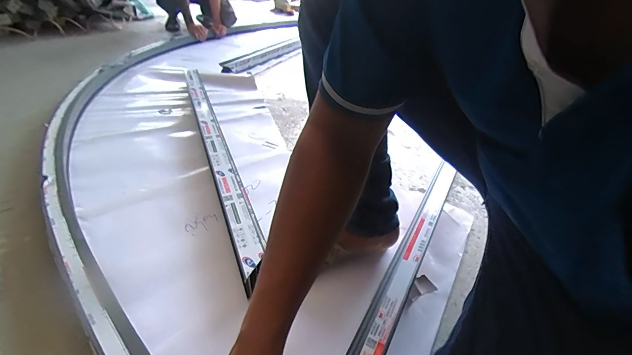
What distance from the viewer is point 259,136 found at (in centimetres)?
115.5

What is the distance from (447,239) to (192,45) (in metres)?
1.90

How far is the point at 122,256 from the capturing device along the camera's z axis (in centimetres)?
67.7

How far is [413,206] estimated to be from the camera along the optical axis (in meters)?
0.89

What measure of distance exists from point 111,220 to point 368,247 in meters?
0.56

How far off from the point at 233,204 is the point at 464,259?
510 mm

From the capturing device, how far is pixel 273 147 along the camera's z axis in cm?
108.8

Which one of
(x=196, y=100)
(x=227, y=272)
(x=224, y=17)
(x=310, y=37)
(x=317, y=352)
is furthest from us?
(x=224, y=17)

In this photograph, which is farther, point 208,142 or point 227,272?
point 208,142

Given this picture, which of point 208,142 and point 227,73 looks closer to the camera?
point 208,142

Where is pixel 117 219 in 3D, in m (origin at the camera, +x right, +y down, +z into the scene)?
(-0.442, 0.094, 0.764)

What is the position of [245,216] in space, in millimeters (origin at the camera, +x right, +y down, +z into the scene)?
(-148, 81, 716)

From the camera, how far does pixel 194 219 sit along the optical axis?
785 millimetres

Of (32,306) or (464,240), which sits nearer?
(32,306)

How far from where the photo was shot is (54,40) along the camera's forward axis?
220.6 cm

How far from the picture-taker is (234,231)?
67.4 cm

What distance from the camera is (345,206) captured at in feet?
1.27

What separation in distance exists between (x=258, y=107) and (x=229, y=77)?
1.105ft

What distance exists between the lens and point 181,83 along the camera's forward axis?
4.964ft

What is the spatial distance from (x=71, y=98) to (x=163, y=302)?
92.9 centimetres

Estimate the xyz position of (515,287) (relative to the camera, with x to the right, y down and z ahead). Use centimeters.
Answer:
(20.8, 11.5, 35.8)

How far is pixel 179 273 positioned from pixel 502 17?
66.2cm

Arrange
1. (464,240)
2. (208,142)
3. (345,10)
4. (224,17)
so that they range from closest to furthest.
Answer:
(345,10), (464,240), (208,142), (224,17)
